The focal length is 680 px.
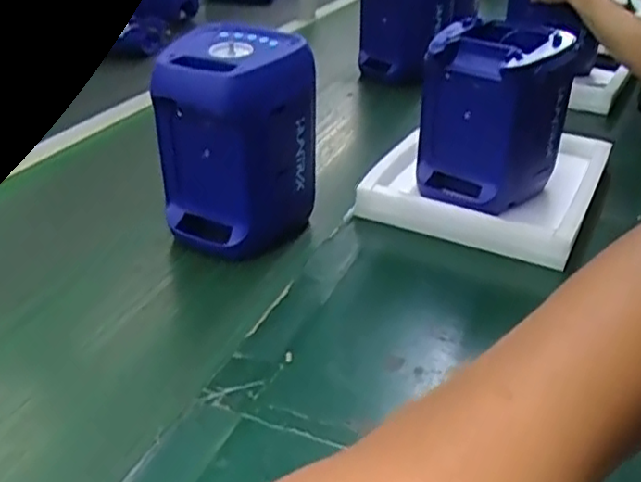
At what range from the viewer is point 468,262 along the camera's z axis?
87.3cm

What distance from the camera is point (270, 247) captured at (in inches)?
33.55

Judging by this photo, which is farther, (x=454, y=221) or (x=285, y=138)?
(x=454, y=221)

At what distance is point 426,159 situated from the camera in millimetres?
955

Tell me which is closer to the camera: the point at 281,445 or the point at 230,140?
the point at 281,445

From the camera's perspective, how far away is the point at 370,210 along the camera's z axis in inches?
37.80

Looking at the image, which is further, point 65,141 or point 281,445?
point 65,141

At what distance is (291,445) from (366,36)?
4.018 feet

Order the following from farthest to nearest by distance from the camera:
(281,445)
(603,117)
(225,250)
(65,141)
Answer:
1. (603,117)
2. (65,141)
3. (225,250)
4. (281,445)

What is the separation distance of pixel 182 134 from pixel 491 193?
421mm

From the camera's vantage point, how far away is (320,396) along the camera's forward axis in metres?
0.64

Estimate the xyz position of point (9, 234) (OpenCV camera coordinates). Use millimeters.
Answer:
(-423, -8, 920)

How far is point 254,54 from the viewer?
2.631 feet

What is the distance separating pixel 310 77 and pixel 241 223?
20.2 cm

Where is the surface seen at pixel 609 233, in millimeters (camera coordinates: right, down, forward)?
(395, -11, 926)

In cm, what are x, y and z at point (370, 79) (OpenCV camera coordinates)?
(11.8, -38.5, 161.0)

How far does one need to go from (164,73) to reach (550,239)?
0.51 m

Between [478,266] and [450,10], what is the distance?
2.943 feet

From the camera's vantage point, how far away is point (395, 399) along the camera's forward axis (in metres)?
0.65

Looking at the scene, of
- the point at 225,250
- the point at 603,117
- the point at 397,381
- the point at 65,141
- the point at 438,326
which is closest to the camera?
the point at 397,381

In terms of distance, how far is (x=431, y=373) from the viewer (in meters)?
0.67

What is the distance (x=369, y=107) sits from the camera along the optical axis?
163.5 cm

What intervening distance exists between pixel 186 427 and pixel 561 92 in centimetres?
61.6
